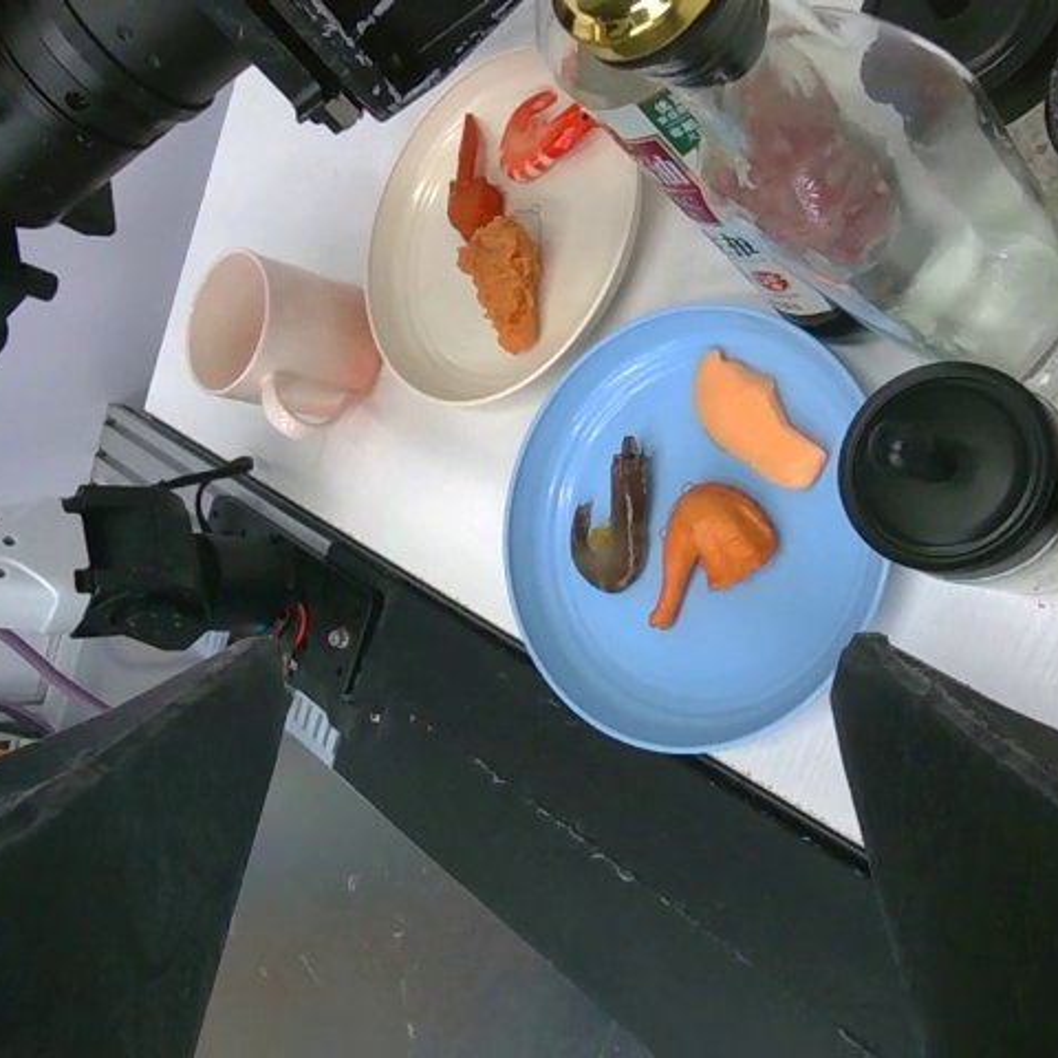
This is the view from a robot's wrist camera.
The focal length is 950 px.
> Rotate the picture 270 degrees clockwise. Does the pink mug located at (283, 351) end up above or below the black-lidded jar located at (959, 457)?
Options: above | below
below
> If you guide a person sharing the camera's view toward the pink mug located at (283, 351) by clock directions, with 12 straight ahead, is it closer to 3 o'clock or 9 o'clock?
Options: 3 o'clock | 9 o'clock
9 o'clock
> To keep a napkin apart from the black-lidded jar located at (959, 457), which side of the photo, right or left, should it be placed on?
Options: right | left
left
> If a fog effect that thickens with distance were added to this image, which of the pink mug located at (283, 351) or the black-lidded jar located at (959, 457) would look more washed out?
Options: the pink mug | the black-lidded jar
the pink mug
